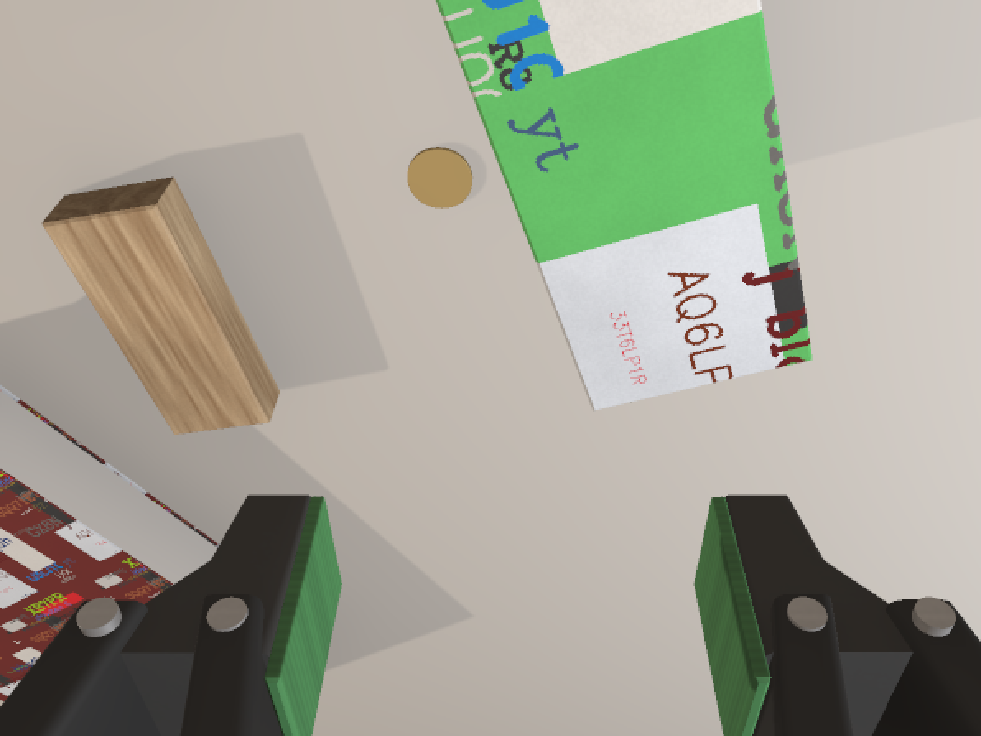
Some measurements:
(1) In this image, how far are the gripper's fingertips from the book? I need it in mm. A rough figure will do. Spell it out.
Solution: Three hundred eight millimetres
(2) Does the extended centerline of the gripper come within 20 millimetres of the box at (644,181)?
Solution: Nope
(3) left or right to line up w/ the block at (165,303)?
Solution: Left
